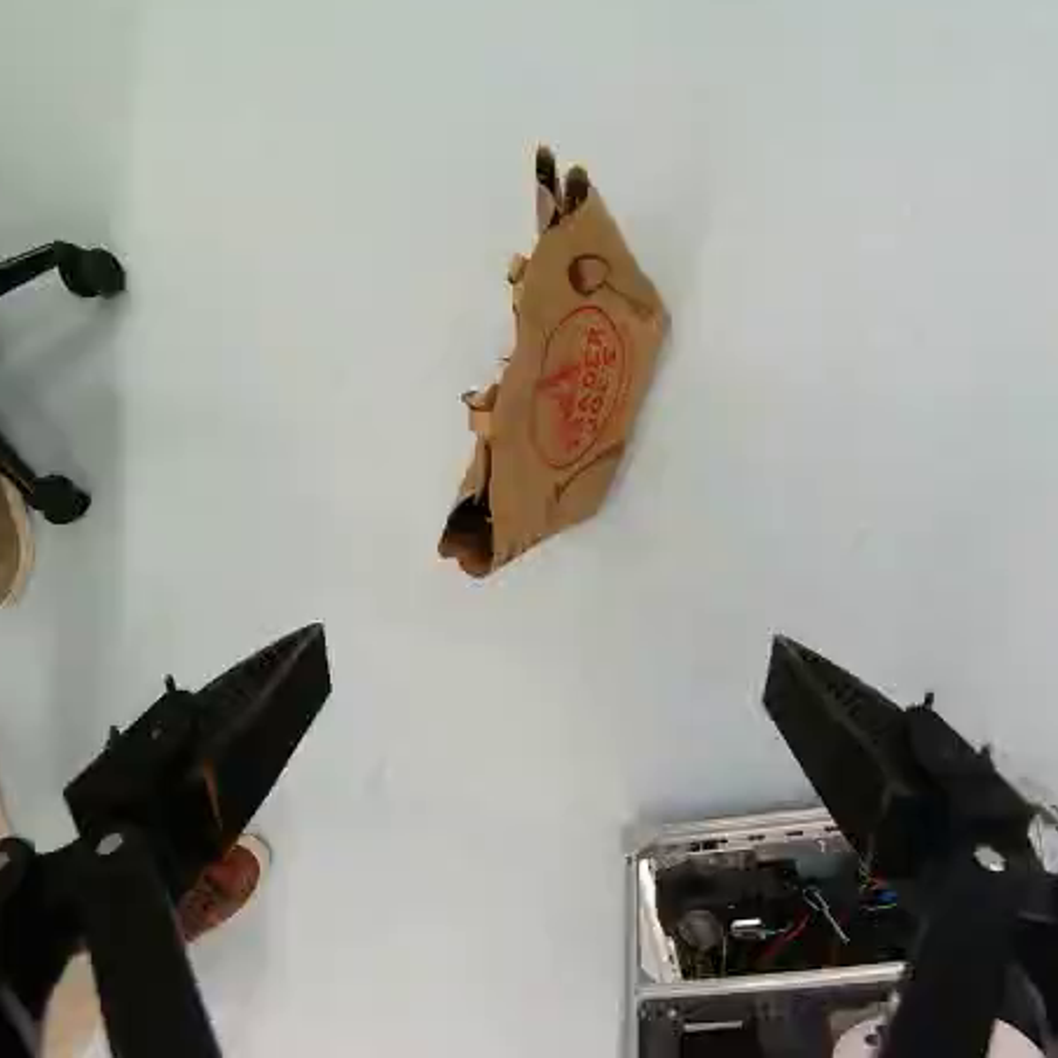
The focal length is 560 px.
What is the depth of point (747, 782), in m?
0.835
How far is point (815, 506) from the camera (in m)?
0.783
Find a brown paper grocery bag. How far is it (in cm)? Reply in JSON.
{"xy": [551, 424], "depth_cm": 60.3}
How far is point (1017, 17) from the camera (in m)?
0.686
